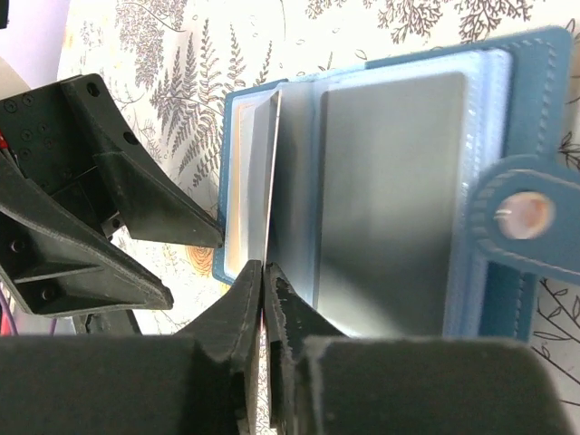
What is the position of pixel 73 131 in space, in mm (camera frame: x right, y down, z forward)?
(-121, -48, 210)

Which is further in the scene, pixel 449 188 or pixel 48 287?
pixel 48 287

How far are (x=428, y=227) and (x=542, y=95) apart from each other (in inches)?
1.66

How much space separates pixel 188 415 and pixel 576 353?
11.2 cm

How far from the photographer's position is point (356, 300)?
13.8cm

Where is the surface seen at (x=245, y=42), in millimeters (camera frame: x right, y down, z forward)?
(-25, -96, 215)

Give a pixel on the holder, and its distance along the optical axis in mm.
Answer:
(512, 82), 101 mm

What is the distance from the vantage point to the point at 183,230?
21.7 cm

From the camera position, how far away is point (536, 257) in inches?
3.59

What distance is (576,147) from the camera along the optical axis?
0.352 ft

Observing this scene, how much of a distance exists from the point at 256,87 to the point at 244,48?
4.0cm

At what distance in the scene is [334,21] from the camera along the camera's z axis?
6.66 inches

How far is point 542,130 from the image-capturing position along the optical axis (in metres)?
0.098

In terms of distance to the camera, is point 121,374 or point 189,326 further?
point 189,326

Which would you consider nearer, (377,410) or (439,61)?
(377,410)

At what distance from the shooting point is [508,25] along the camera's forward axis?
0.120 meters

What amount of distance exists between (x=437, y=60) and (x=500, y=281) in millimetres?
64

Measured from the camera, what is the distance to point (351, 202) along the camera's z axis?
13.6cm
